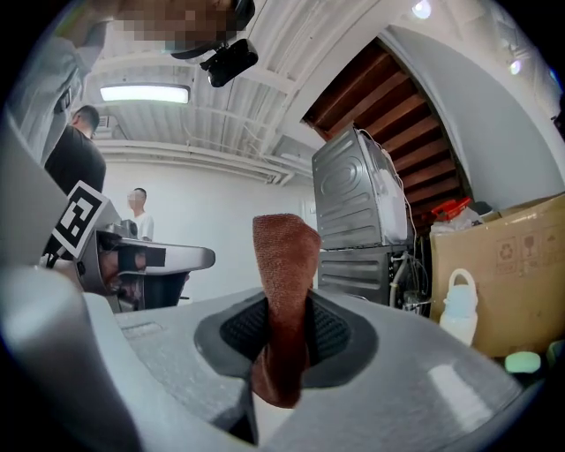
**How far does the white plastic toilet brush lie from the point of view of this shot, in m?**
not in this picture

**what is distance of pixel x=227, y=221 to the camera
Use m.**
2.052

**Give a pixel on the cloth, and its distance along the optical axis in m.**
x=284, y=255, 0.090 m

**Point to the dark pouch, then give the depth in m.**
no dark pouch in view

